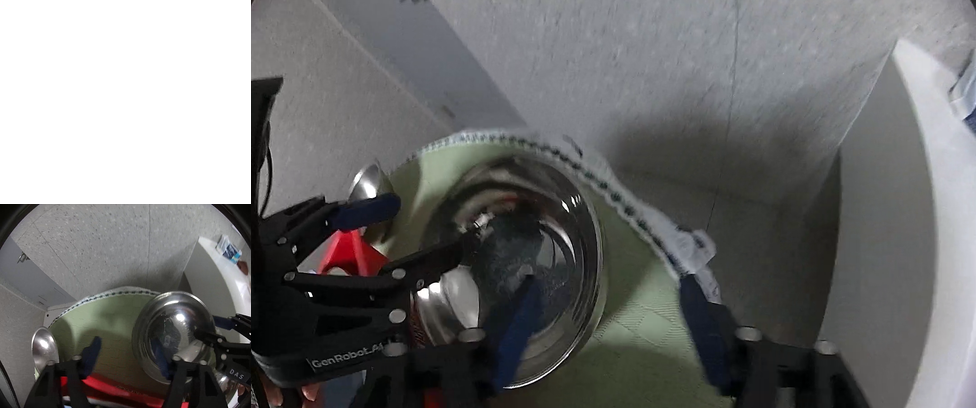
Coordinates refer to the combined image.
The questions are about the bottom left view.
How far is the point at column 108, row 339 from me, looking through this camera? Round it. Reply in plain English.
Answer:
The image puts the point at column 108, row 339 at a depth of 9 inches.
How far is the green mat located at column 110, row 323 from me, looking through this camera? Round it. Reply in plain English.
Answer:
The image puts the green mat located at column 110, row 323 at a depth of 9 inches.
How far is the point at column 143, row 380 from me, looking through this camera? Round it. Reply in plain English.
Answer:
The image puts the point at column 143, row 380 at a depth of 7 inches.
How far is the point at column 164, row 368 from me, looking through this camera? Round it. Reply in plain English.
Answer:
The image puts the point at column 164, row 368 at a depth of 3 inches.
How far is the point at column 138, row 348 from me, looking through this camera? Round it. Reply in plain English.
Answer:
The image puts the point at column 138, row 348 at a depth of 7 inches.
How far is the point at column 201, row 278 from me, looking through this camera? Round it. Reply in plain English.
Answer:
The image puts the point at column 201, row 278 at a depth of 18 inches.
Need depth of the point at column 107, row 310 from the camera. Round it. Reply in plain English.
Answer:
From the look of it, the point at column 107, row 310 is 10 inches from the camera.
